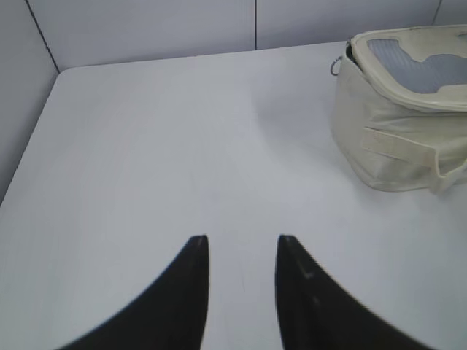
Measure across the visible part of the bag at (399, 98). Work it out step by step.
Real size ~ 20.3 cm
Endpoints: (399, 29), (399, 191)
Apparent size = 191 - 29 = 162 px
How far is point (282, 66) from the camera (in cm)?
68.4
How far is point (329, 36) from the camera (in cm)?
77.1
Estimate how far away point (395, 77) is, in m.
0.387
